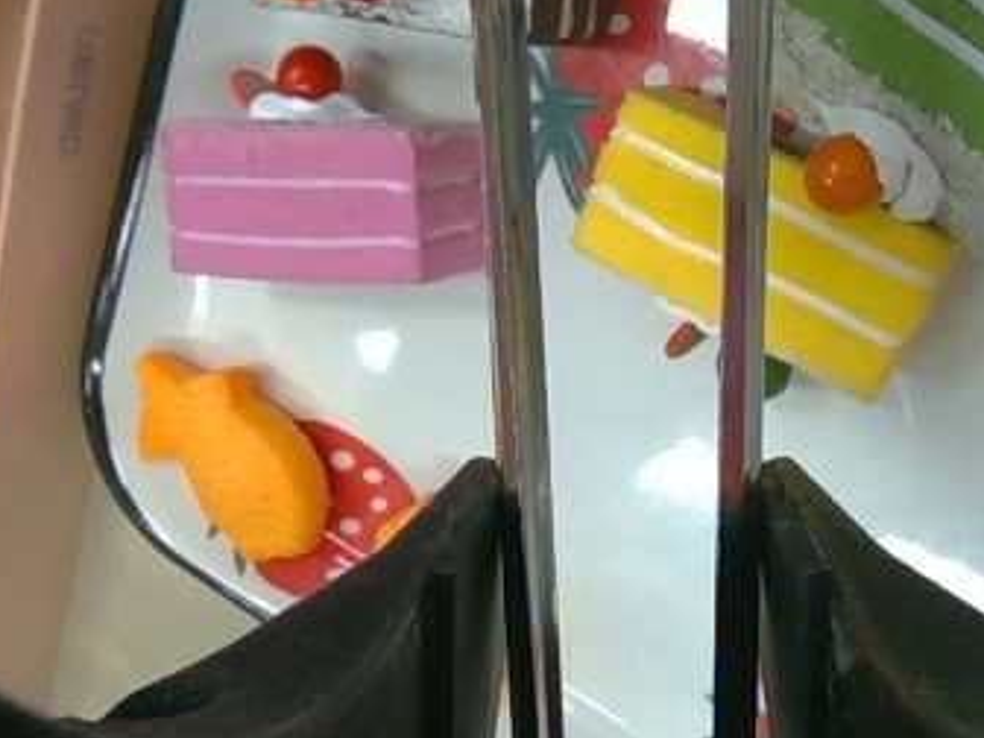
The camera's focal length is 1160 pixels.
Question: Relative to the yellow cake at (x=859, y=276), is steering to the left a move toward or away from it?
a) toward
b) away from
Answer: b

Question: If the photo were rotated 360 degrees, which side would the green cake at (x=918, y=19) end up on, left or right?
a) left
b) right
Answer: b

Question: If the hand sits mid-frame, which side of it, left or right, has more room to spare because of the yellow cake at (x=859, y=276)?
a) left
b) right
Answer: a

